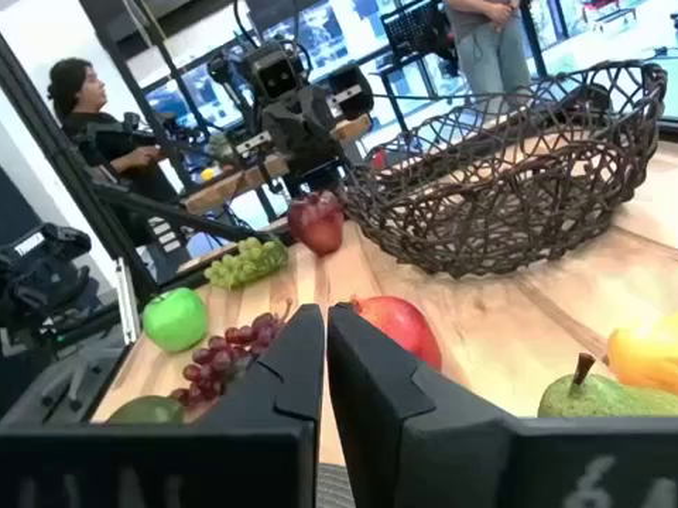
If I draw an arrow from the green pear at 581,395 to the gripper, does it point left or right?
left
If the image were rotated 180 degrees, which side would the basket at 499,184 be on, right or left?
left
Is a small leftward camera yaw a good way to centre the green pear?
no
